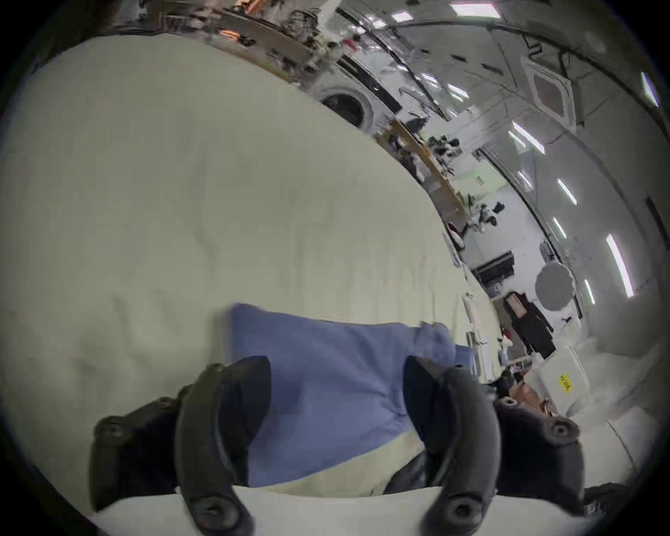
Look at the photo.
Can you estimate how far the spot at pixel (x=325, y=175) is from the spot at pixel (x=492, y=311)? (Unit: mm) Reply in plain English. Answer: Straight-line distance, the spot at pixel (x=492, y=311) to the spot at pixel (x=325, y=175): 3145 millimetres.
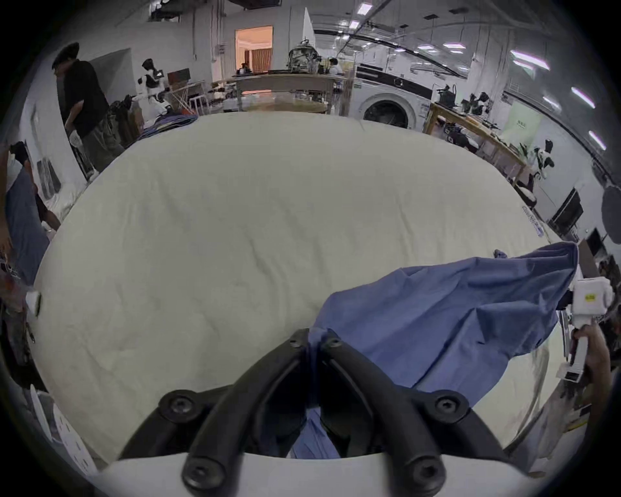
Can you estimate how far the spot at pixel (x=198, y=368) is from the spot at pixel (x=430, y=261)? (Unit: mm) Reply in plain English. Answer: Straight-line distance, the spot at pixel (x=430, y=261) to the spot at pixel (x=198, y=368): 331 millimetres.
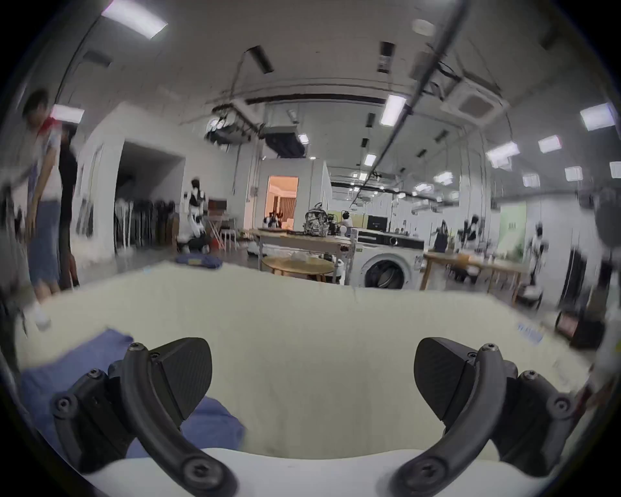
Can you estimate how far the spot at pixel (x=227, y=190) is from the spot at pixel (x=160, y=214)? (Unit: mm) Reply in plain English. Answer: Straight-line distance, the spot at pixel (x=160, y=214) to the spot at pixel (x=227, y=190): 2771 millimetres.
